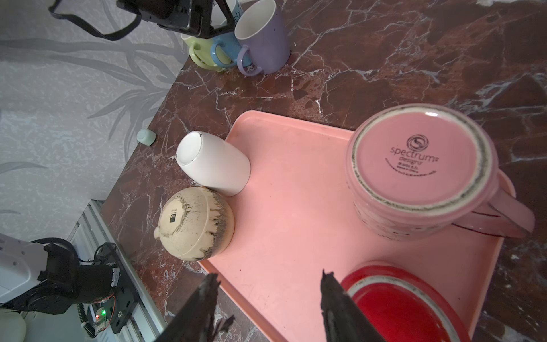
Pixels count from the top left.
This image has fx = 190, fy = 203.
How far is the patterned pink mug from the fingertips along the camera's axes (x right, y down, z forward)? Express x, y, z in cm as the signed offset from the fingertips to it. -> (10.3, -5.1, 3.3)
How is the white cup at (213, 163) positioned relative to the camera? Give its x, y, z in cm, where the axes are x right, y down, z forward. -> (-7.7, -1.2, 27.7)
